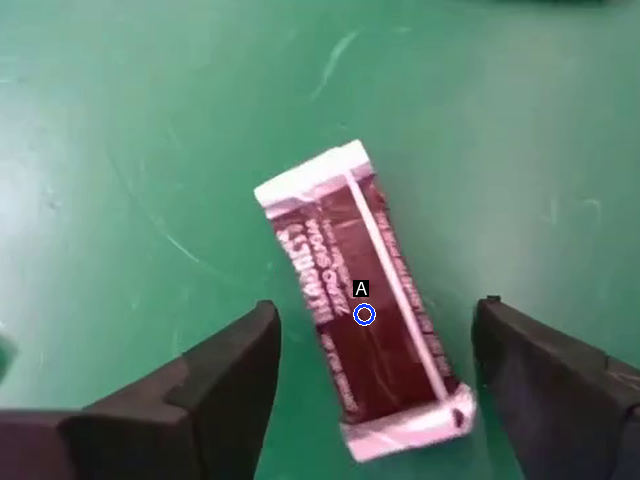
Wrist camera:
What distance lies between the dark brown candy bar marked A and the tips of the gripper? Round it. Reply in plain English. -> About 1 cm straight-line.
